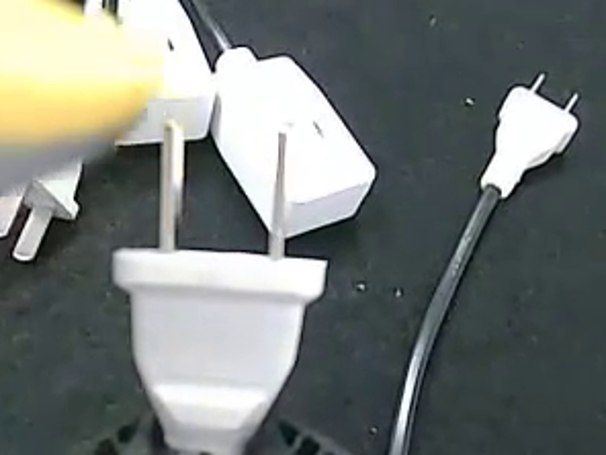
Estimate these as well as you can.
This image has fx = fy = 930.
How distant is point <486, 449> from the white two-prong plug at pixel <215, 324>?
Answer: 146 millimeters.
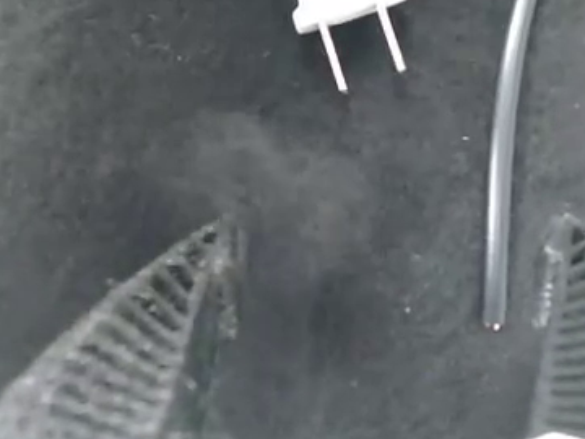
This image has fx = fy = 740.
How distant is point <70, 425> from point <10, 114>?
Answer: 90 millimeters.
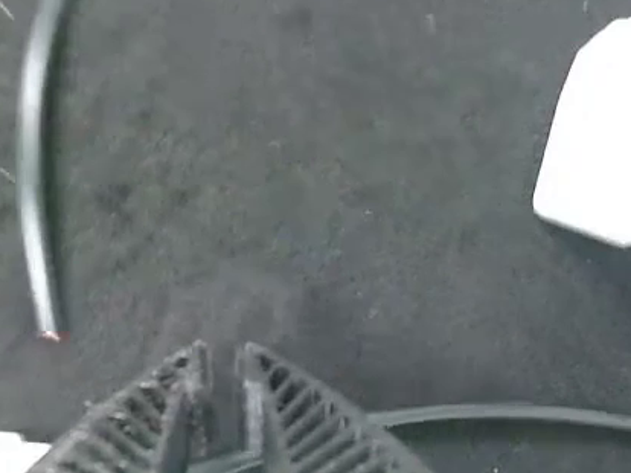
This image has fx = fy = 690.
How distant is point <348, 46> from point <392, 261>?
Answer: 56 millimeters.
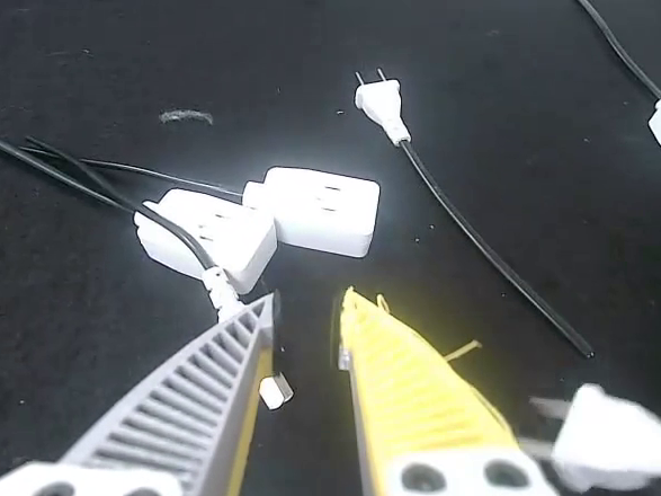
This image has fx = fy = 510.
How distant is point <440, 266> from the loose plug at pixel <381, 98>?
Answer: 100 millimeters.
